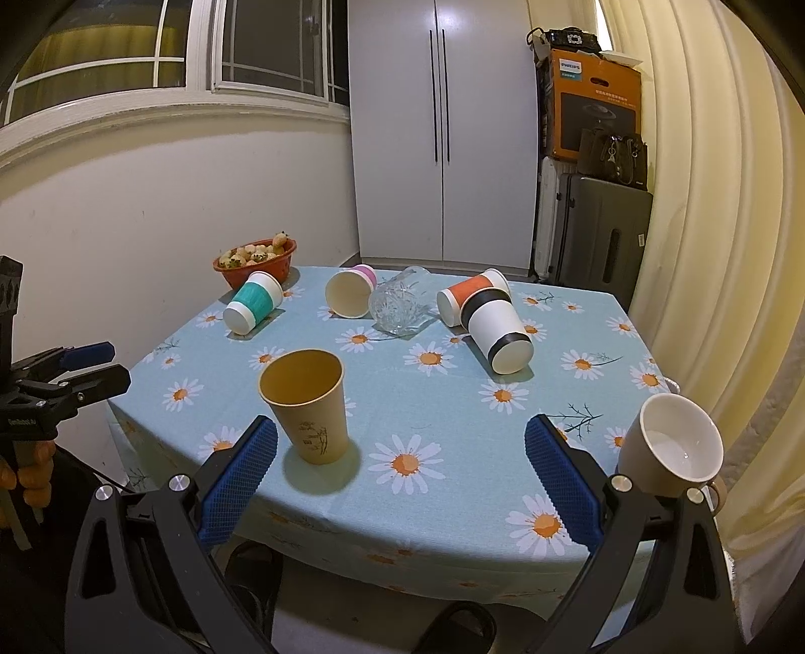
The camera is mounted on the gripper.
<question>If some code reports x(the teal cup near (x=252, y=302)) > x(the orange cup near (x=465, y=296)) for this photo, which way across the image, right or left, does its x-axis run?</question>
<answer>Left.</answer>
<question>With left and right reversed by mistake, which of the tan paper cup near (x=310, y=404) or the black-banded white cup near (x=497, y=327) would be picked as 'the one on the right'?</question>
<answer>The tan paper cup.</answer>
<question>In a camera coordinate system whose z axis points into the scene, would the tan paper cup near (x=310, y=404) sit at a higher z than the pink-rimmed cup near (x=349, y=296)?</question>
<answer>No.</answer>
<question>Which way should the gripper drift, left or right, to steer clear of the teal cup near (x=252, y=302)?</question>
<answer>Right.</answer>
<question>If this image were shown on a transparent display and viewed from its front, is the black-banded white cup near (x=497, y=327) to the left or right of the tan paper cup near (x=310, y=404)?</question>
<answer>Right.</answer>
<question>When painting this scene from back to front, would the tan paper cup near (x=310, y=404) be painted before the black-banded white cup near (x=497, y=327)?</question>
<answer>No.</answer>
